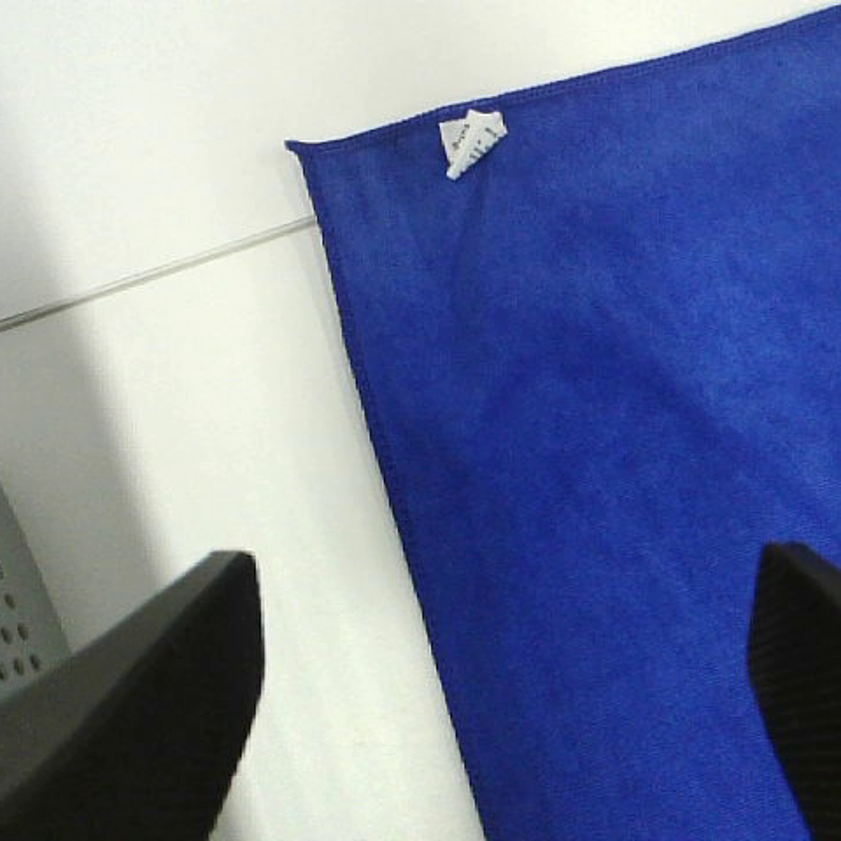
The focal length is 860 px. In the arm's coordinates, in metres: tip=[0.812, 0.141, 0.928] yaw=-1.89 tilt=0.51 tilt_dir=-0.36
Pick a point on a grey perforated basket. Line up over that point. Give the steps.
Grey perforated basket: at (4, 626)
Spot straight below the gripper: (478, 548)
Error right in the image ≈ -0.139 m
Error up in the image ≈ -0.022 m
Image right, in the arm's axes = (cos(yaw), sin(yaw)) = (cos(-1.89), sin(-1.89)) = (-0.314, -0.949)
Image up, in the arm's axes = (-sin(yaw), cos(yaw)) = (0.949, -0.314)
Move = error right × image right + error up × image up = -0.139 × (-0.314, -0.949) + (-0.022) × (0.949, -0.314) = (0.023, 0.139) m
Target = tip + move = (0.812, 0.141) + (0.023, 0.139) = (0.835, 0.280) m
Distance to move = √(0.023² + 0.139²) = 0.141 m
Lined up before the move (within 0.02 m)? 0.141 ≥ 0.02, so no
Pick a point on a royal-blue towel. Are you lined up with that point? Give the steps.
Royal-blue towel: at (740, 302)
Spot straight below the gripper: (478, 548)
Error right in the image ≈ 0.100 m
Error up in the image ≈ 0.096 m
Image right, in the arm's axes = (cos(yaw), sin(yaw)) = (cos(-1.89), sin(-1.89)) = (-0.314, -0.949)
Image up, in the arm's axes = (-sin(yaw), cos(yaw)) = (0.949, -0.314)
Move = error right × image right + error up × image up = 0.100 × (-0.314, -0.949) + 0.096 × (0.949, -0.314) = (0.060, -0.125) m
Target = tip + move = (0.812, 0.141) + (0.060, -0.125) = (0.872, 0.016) m
Distance to move = √(0.060² + (-0.125)²) = 0.139 m
Lined up (within 0.02 m)? 0.139 ≥ 0.02, so no
